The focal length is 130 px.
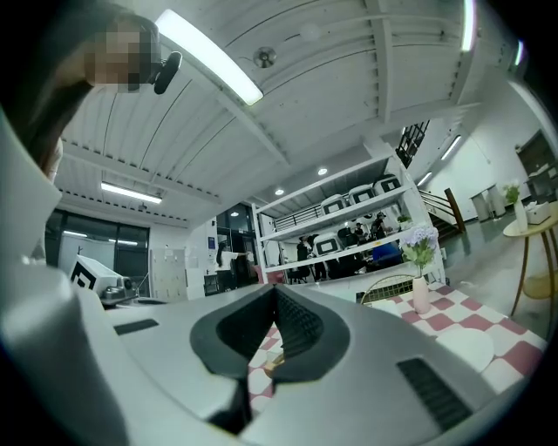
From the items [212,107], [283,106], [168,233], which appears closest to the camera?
[212,107]

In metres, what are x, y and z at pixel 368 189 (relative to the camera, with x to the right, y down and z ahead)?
(1.054, -0.361, 1.322)

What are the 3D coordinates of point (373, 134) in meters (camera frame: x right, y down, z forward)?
(1.586, -1.419, 1.645)

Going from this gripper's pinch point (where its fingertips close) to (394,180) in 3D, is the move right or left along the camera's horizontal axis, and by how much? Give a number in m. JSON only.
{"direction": "right", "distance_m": 1.329}

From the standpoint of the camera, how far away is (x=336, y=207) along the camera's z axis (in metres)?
1.46

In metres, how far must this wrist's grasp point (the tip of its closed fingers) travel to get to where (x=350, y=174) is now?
1.65

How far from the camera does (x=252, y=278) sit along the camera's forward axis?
18.793 ft

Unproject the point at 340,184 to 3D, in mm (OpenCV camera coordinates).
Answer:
(817, -471, 1568)

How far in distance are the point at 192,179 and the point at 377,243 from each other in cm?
319.1

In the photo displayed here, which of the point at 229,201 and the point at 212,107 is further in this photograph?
the point at 229,201

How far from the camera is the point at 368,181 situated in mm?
1609

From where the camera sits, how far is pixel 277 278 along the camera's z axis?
10.033ft

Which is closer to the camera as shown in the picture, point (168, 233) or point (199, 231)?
point (168, 233)

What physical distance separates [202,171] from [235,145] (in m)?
0.87

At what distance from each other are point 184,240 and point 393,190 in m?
5.14

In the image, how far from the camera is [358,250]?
3.794 feet

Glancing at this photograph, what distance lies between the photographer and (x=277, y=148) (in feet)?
6.68

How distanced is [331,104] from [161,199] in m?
3.43

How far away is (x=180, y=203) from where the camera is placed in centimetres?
305.6

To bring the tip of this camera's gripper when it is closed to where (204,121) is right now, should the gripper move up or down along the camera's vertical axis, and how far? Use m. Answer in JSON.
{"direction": "up", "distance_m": 1.389}

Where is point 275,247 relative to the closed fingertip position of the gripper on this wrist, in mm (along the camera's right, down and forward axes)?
(-96, 1329, 6482)

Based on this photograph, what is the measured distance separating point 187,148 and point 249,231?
516.7 centimetres

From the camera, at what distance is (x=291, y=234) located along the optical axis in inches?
73.46

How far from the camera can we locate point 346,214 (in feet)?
4.52

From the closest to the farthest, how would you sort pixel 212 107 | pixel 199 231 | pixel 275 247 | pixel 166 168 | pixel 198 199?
1. pixel 212 107
2. pixel 166 168
3. pixel 198 199
4. pixel 199 231
5. pixel 275 247

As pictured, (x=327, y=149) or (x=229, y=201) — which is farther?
(x=229, y=201)

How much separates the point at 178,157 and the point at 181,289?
10.927 feet
